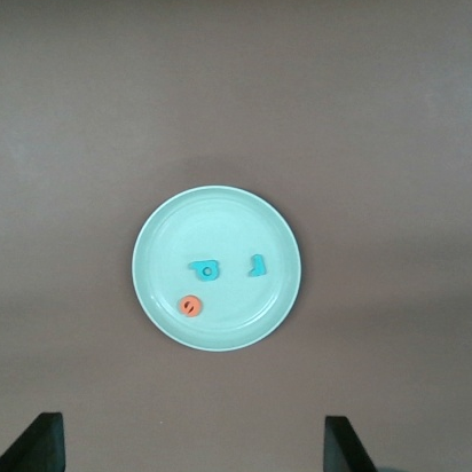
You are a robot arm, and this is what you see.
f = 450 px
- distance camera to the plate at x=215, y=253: 54.0 cm
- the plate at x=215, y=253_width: 19.9 cm
